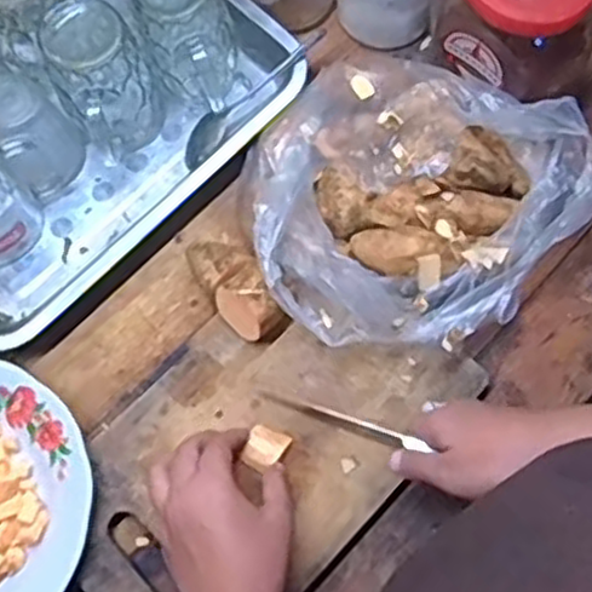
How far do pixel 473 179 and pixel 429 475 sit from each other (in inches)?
9.49

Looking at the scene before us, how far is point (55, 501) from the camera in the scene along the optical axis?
624mm

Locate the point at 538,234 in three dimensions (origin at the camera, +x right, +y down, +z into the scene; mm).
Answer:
(183, -47, 622)

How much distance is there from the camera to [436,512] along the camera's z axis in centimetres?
62.5

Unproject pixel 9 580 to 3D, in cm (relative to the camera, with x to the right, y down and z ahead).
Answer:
(-19.3, 19.1, 61.7)

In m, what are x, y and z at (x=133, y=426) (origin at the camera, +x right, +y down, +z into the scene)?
(-0.117, 0.093, 0.643)

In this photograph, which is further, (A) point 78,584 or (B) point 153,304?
(B) point 153,304

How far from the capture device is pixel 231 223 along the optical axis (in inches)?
27.27

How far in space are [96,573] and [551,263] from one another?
409 mm

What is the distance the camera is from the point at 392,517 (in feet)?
2.060

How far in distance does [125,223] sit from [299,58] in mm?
197

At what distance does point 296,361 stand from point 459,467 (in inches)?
6.92

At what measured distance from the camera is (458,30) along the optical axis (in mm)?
648

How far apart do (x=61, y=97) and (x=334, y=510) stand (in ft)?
1.219

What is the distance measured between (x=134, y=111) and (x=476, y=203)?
28.0 cm

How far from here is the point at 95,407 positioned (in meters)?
0.663

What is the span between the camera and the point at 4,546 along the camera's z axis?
0.616 meters

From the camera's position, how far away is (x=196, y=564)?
1.764 ft

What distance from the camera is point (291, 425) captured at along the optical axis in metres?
0.637
